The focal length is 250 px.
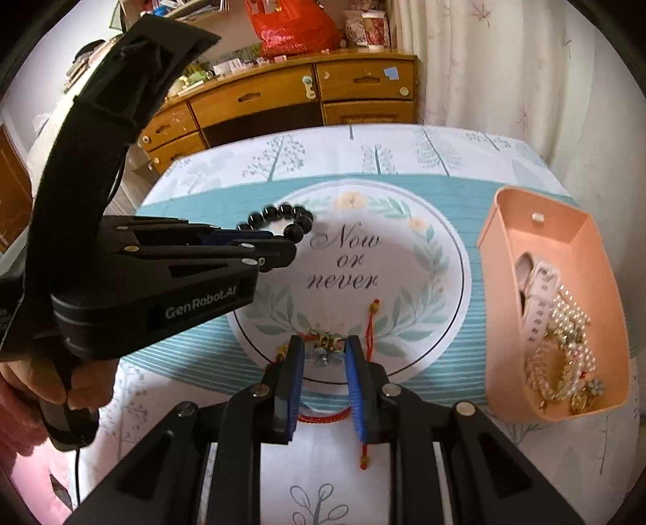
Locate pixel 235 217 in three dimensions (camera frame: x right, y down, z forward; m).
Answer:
(-0.095, -0.065, 0.247)

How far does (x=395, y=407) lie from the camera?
2.68 inches

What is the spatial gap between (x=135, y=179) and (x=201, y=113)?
509 mm

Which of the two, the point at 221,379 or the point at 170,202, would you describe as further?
the point at 170,202

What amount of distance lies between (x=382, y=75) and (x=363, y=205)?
0.735 m

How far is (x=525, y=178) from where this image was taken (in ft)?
0.744

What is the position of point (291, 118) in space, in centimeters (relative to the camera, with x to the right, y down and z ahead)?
(-12.5, -60.4, 79.0)

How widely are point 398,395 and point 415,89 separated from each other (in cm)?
93.9

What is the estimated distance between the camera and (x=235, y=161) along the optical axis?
1.050 feet

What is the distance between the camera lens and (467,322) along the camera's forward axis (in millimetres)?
153

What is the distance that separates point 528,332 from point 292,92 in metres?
0.919

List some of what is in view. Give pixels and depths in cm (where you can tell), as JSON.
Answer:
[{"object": "wooden dresser", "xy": [282, 101], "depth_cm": 70.8}, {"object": "pink box", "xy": [565, 306]}, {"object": "red bag", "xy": [291, 24]}, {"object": "curtain", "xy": [504, 72]}, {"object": "bracelet", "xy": [280, 214]}]

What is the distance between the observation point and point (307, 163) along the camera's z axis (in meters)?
0.282

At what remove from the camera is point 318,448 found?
125 millimetres

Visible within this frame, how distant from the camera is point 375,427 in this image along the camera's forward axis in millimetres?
63

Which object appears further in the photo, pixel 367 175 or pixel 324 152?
pixel 324 152

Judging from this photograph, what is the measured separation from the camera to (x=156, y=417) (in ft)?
0.466

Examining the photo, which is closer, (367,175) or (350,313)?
(350,313)
